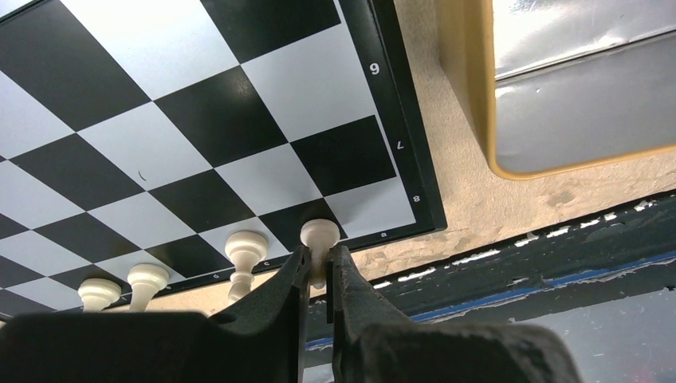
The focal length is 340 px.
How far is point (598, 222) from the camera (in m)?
0.189
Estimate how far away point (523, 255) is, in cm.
21.1
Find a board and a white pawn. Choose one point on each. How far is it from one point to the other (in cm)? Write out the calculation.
Board: pixel (212, 119), depth ≈ 11.2 cm
White pawn: pixel (148, 277), depth ≈ 17.1 cm
Gap in the image plane ≈ 8.6 cm
Depth gap = 17.1 - 11.2 = 5.9 cm
Straight-line distance = √(gap in the image plane² + depth gap²) = √(8.6² + 5.9²) = 10.4 cm
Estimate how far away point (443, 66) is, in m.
0.115
